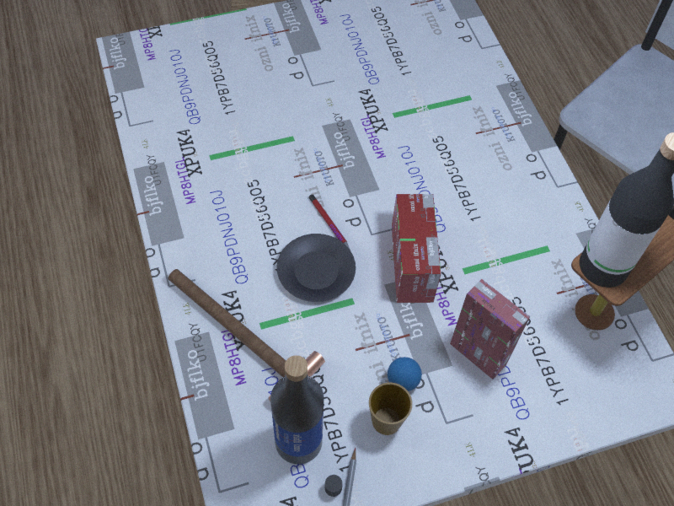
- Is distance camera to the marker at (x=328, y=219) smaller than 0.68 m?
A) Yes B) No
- B)
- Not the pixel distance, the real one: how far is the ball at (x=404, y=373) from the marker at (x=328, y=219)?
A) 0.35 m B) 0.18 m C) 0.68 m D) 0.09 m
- A)
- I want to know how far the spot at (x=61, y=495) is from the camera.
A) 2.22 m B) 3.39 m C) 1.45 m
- A)
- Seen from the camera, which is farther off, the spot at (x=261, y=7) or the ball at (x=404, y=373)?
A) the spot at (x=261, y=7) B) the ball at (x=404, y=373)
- A)
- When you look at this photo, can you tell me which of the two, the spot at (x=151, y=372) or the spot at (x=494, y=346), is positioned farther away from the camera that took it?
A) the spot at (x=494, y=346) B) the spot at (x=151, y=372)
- B)
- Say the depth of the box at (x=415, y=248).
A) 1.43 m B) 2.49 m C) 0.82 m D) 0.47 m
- A)
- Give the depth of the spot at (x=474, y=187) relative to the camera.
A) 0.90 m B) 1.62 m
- B)
